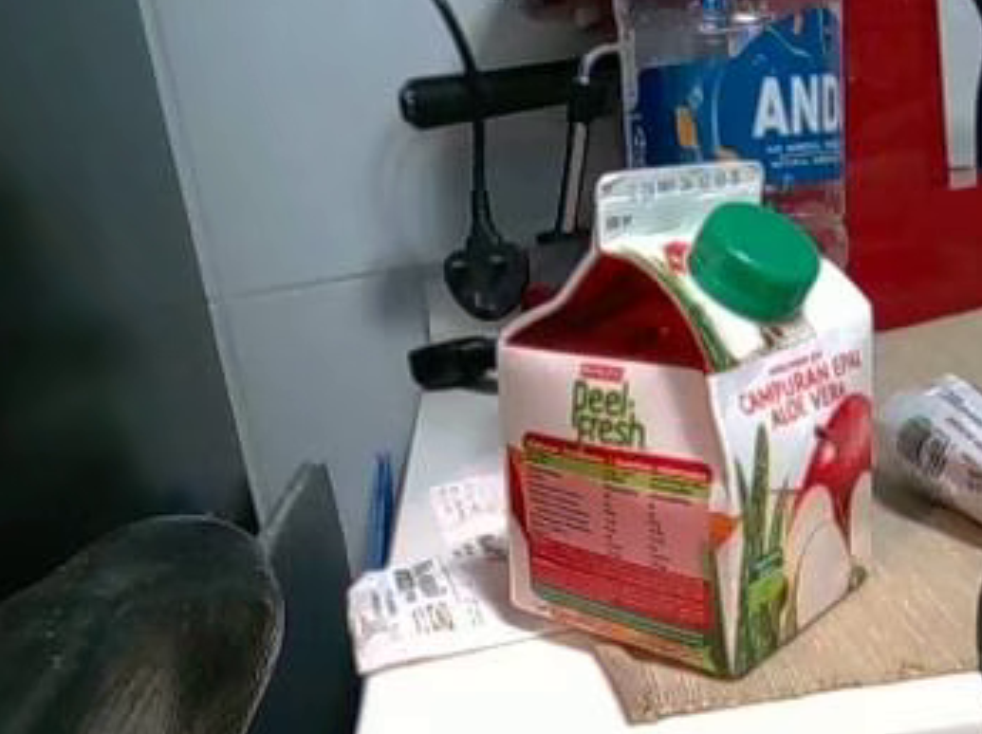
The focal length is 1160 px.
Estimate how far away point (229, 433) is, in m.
0.70
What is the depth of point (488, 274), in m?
0.63
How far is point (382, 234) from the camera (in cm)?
75.8
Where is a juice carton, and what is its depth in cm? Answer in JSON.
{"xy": [687, 422], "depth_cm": 23.5}
